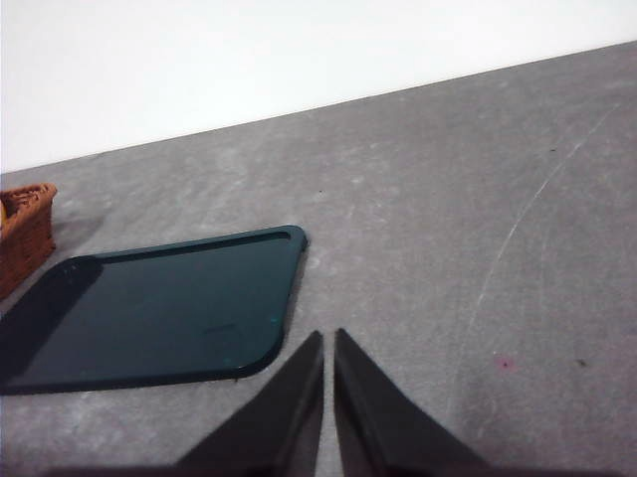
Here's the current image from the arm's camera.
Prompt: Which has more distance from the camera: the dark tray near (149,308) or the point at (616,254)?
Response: the dark tray near (149,308)

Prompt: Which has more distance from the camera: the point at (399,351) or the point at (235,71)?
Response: the point at (235,71)

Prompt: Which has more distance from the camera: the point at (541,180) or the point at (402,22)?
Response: the point at (402,22)

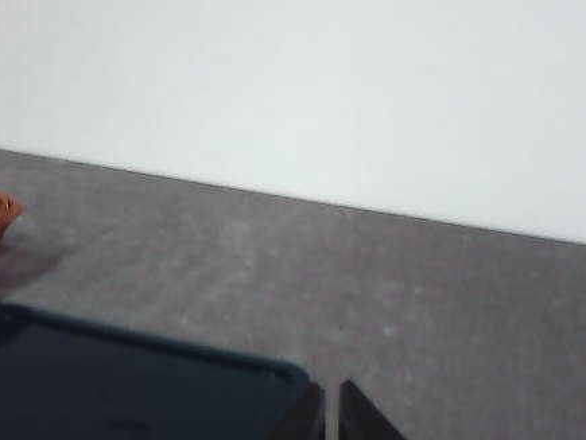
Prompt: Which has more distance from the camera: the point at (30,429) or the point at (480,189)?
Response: the point at (480,189)

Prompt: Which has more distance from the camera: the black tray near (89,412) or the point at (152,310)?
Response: the point at (152,310)

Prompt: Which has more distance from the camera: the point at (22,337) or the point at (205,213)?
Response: the point at (205,213)

